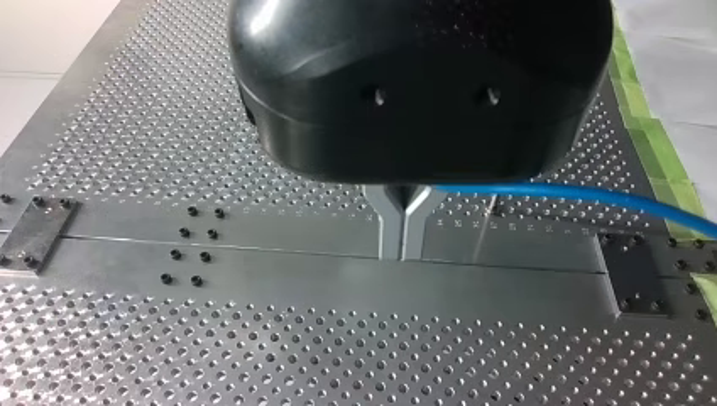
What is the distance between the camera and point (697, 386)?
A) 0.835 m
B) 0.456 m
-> B
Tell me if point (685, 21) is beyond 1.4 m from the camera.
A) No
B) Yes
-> A
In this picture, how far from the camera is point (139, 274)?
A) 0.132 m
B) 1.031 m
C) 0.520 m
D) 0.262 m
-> C
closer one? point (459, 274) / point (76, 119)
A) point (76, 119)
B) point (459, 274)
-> B
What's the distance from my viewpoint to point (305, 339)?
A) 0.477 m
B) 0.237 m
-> A
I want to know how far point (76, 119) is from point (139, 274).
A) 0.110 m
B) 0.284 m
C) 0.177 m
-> B
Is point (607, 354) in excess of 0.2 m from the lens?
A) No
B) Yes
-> B
